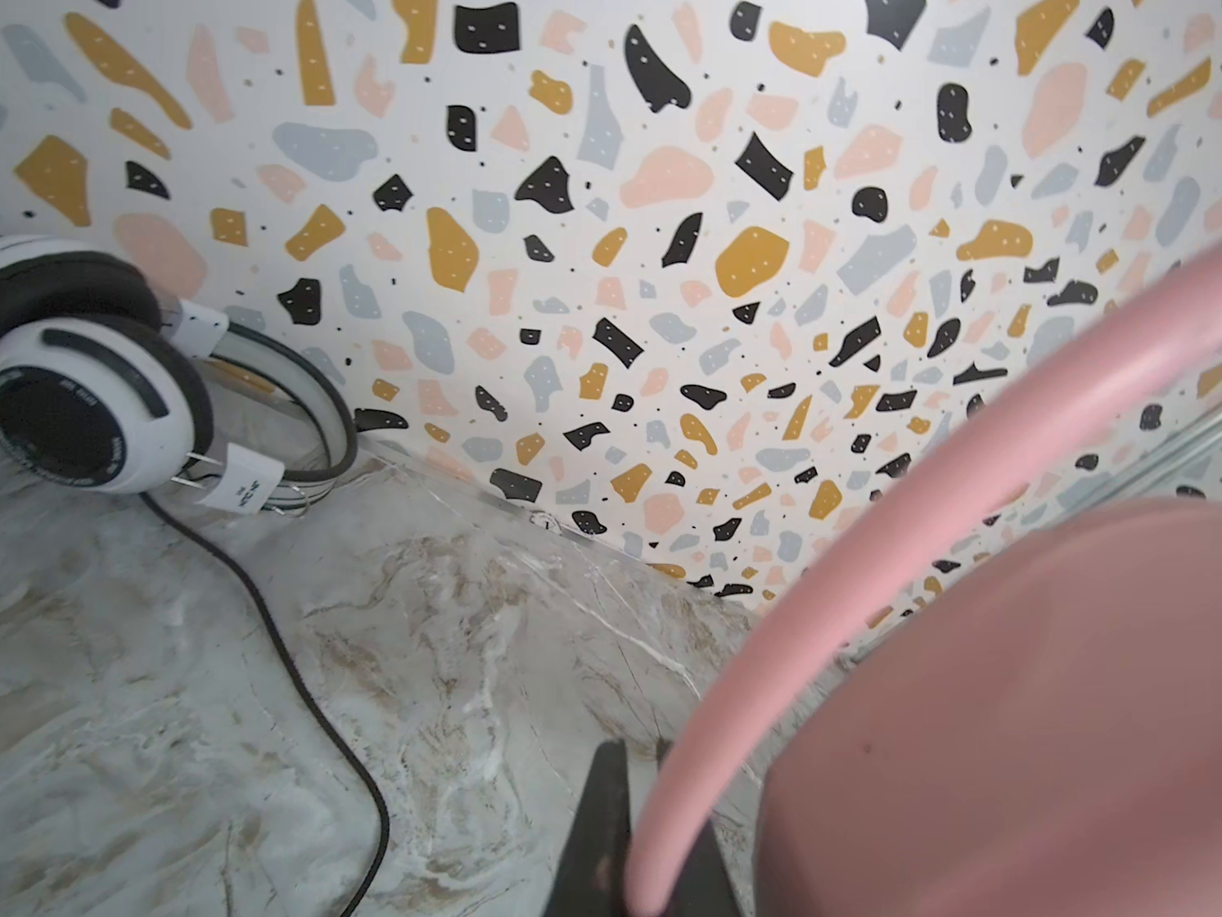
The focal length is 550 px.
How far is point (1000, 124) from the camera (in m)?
0.45
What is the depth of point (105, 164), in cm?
37.4
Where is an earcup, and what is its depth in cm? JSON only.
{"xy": [84, 283], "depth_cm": 31.4}
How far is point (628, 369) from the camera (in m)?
0.54
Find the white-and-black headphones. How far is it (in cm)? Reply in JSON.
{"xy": [68, 351], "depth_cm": 29.2}
